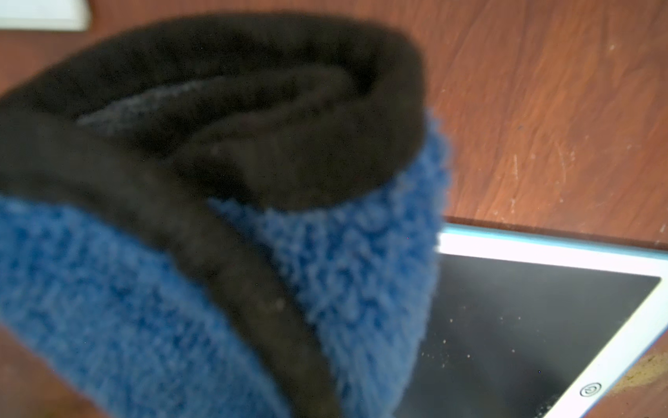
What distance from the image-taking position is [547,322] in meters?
0.163

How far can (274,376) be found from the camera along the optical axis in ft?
0.199

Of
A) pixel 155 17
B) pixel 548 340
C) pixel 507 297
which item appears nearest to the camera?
pixel 155 17

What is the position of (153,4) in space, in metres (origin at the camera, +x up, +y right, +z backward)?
(0.055, -0.052, -0.070)

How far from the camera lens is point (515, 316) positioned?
0.512 feet

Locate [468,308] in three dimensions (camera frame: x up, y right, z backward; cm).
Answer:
(-4.8, 6.9, -14.7)

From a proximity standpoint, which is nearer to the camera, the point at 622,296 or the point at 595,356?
the point at 622,296

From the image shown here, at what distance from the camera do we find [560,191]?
0.129 m

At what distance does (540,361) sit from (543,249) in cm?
8.5

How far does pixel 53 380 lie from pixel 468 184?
0.695ft

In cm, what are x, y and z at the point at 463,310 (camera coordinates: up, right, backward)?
(-4.9, 6.7, -14.6)

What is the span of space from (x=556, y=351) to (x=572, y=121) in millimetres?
136

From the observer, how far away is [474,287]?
0.142 m

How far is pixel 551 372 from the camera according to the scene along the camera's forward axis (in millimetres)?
188

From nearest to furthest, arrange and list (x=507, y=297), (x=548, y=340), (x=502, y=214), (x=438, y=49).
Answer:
(x=438, y=49)
(x=502, y=214)
(x=507, y=297)
(x=548, y=340)

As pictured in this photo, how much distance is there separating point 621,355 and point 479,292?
0.131m

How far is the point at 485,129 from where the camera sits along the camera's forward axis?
10.8cm

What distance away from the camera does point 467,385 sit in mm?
179

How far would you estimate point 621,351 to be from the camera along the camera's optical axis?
191 millimetres

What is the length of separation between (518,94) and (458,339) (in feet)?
0.391

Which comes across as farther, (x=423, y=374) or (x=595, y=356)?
(x=595, y=356)

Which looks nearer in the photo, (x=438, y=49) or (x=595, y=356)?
(x=438, y=49)

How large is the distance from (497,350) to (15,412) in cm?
26.1
